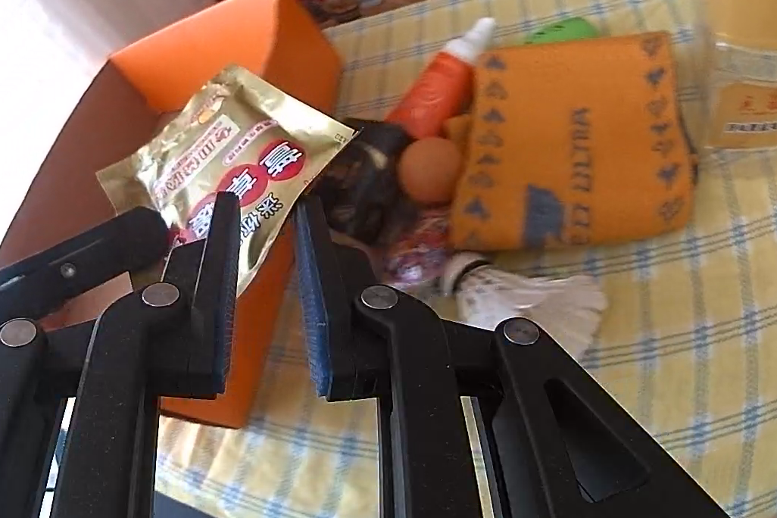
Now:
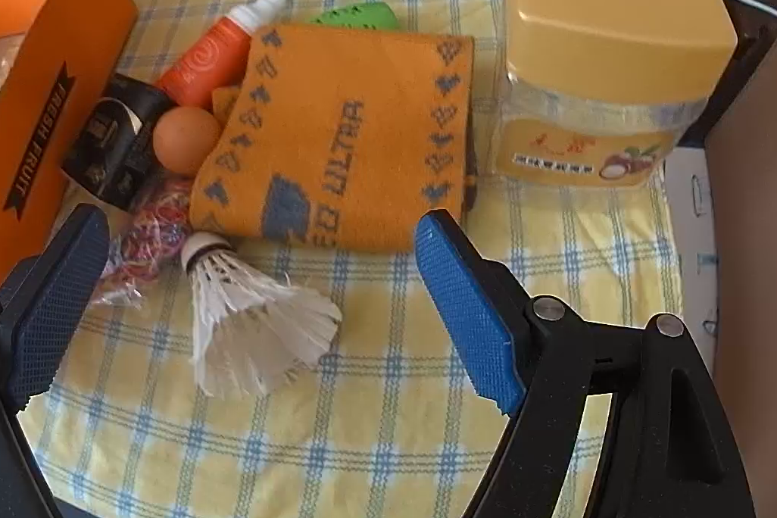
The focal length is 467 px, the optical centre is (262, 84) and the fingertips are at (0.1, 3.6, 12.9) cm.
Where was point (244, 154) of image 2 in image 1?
[493, 172]
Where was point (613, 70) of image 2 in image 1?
out of view
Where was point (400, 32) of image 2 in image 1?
[605, 39]
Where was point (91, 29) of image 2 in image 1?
[311, 80]
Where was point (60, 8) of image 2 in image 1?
[282, 59]
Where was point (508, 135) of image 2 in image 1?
[721, 104]
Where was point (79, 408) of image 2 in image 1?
[330, 449]
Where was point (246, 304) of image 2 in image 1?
[536, 299]
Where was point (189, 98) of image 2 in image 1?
[424, 131]
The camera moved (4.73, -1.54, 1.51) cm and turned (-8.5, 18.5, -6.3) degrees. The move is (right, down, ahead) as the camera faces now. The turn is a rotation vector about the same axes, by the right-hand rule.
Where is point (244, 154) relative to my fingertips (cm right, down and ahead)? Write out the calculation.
Same point in image 1: (493, 172)
Lens distortion: too large to triangulate
Depth by eye ~ 22.0 cm
Right of the camera = (x - centre x) * depth / focal length = (244 - 262) * 22.0 / 467 = -0.8 cm
Down from the camera = (y - centre y) * depth / focal length = (154 - 84) * 22.0 / 467 = 3.3 cm
Offset = (right, down, depth) - fingertips = (-0.8, 3.3, 22.0) - (0.1, 3.6, 12.9) = (-0.9, -0.3, 9.1) cm
Is that point where the fingertips would close? no
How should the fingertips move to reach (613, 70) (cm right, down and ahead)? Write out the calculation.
Same point in image 1: out of view, so can't triangulate
Depth by eye ~ 11.5 cm
Right of the camera ~ 10.9 cm
Down from the camera ~ -0.4 cm
Offset = (right, down, depth) - fingertips = (10.9, -0.4, 11.5) - (0.1, 3.6, 12.9) = (10.8, -4.0, -1.4) cm
Is that point where the fingertips would close? no
